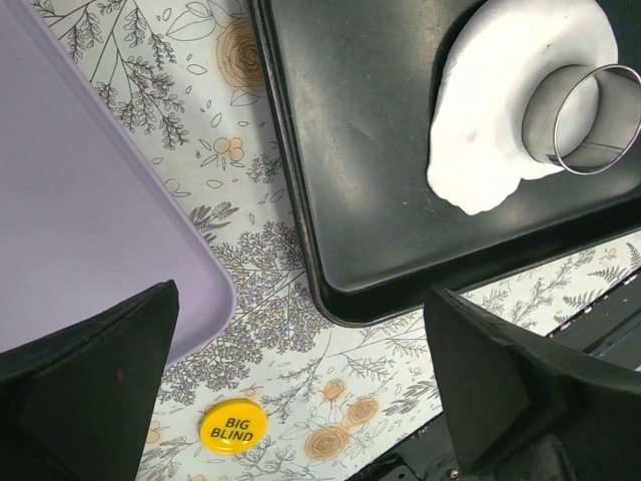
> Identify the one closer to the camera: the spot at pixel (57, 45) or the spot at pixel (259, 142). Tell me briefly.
The spot at pixel (57, 45) is the nearer one.
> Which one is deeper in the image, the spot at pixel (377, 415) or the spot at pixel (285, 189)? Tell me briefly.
Farther: the spot at pixel (377, 415)
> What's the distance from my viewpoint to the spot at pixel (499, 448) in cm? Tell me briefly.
9.2 cm or so.
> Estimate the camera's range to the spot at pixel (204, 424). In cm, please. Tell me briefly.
That's 31.0 cm.
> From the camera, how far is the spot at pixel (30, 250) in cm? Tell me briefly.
The spot at pixel (30, 250) sits about 23.2 cm away.
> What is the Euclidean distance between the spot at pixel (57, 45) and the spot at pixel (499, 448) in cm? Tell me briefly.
Straight line: 23.8 cm.
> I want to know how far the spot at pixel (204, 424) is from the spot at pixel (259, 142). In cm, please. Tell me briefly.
Best guess: 20.6 cm.
